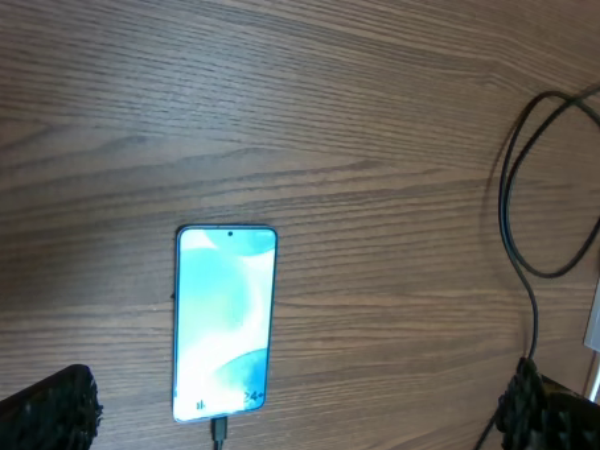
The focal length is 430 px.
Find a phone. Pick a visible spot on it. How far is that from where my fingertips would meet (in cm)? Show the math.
Where the fingertips would meet: at (303, 390), depth ≈ 9.5 cm
Phone: at (225, 259), depth ≈ 31.9 cm
Forward = object depth − fingertip depth = 31.9 − 9.5 = 22.4 cm
Right of the fingertips ≈ -6.0 cm
Down from the fingertips ≈ -1.8 cm
Total distance = √(forward² + right² + down²) = √(22.4² + (-6.0)² + (-1.8)²) = 23.3 cm
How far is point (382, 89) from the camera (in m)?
0.352
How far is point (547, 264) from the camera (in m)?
0.490
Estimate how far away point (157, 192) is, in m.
0.298
